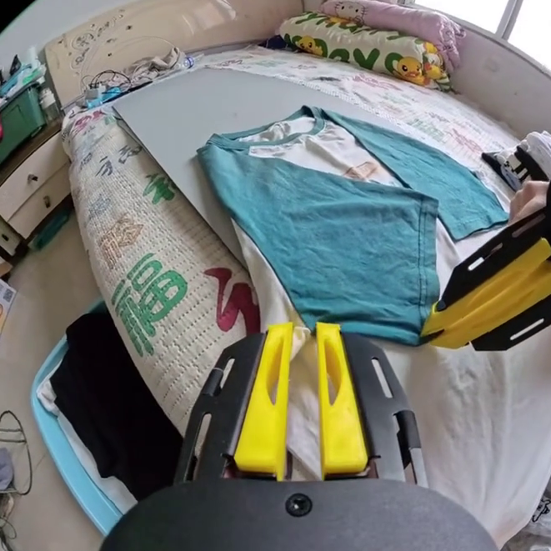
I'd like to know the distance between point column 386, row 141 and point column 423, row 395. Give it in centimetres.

50.3

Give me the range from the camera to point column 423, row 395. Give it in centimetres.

18.6

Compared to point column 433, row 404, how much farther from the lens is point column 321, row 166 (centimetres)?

20.5

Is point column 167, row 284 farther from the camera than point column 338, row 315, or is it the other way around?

point column 167, row 284

